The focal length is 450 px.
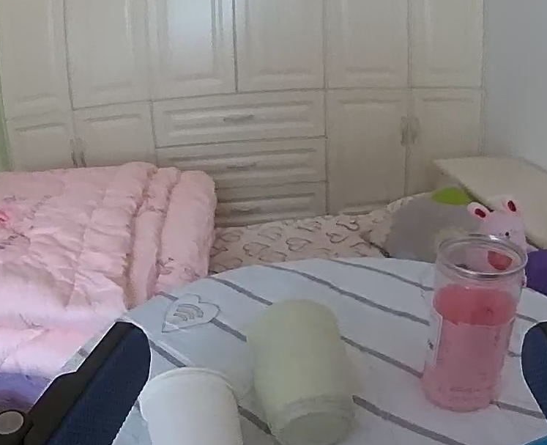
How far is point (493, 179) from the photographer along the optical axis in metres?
1.520

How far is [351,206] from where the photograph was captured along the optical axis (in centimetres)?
217.1

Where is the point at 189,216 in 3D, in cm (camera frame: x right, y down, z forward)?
(-25.2, -1.6, 133.4)

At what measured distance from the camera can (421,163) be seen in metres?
2.113

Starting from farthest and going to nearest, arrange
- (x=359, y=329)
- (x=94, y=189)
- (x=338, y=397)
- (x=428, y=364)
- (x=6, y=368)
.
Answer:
(x=94, y=189)
(x=6, y=368)
(x=359, y=329)
(x=428, y=364)
(x=338, y=397)

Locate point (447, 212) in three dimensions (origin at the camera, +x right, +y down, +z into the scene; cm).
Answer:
(53.4, -2.8, 132.5)

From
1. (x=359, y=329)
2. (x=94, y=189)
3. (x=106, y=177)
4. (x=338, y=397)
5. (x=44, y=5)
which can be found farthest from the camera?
(x=44, y=5)

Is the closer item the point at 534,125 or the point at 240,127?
the point at 534,125

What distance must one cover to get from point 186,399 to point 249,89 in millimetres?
1812

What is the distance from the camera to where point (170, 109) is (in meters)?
1.959

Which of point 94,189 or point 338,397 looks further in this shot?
point 94,189

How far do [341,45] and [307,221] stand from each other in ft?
2.678

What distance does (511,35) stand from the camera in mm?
1640

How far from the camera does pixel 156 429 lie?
10.78 inches

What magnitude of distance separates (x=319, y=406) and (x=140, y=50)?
190.4 centimetres

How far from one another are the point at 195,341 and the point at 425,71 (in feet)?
6.217

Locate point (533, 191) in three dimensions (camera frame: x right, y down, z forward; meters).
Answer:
(0.903, -0.099, 1.390)

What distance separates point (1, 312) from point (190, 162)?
1.341 m

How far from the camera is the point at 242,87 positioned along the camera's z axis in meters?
1.946

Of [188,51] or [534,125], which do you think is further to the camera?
[188,51]

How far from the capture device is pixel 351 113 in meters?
2.008

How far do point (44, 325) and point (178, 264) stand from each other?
37.4 cm

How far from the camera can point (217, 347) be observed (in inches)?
16.70
